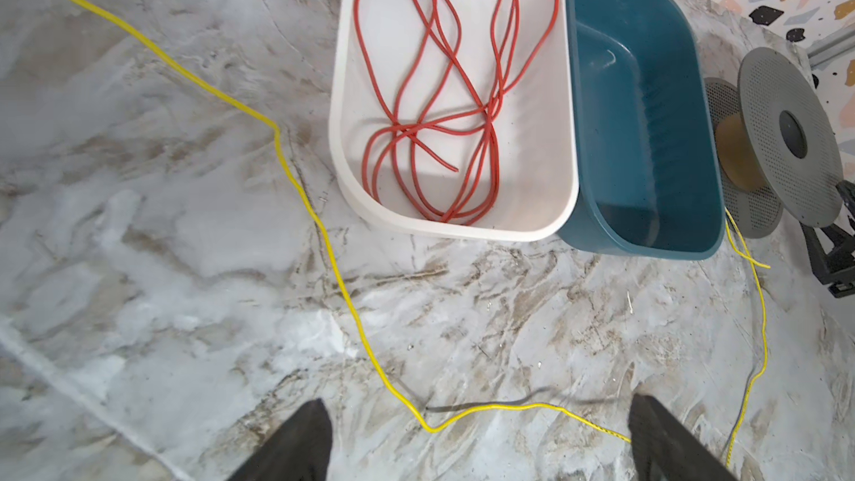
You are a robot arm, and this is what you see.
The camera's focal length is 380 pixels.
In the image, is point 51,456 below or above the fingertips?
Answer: below
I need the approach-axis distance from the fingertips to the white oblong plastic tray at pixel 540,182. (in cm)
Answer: 20.5
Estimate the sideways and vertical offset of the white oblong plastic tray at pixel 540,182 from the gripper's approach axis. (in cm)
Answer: right: 4.8, down: 2.7
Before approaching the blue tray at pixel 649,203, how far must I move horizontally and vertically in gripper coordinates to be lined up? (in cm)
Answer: right: 17.2, down: 8.1
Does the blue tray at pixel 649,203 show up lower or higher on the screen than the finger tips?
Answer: higher
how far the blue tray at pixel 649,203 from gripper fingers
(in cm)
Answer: 33.8
